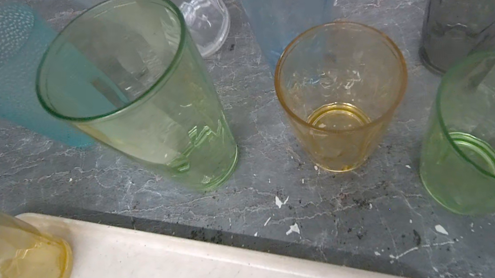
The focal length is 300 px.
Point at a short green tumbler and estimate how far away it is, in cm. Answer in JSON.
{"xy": [105, 88], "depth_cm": 19.0}
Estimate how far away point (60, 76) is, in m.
0.167
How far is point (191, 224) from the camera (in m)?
0.253
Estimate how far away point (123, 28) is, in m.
0.185
